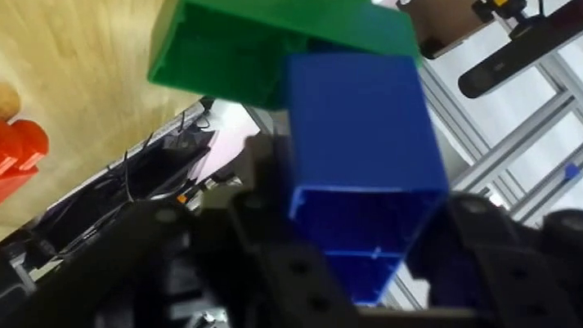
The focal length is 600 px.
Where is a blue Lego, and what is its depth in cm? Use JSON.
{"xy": [369, 122], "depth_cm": 13.5}
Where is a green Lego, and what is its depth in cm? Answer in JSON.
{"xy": [298, 12], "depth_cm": 15.1}
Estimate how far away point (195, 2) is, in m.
0.143
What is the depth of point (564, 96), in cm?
111.8
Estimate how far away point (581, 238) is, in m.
0.117
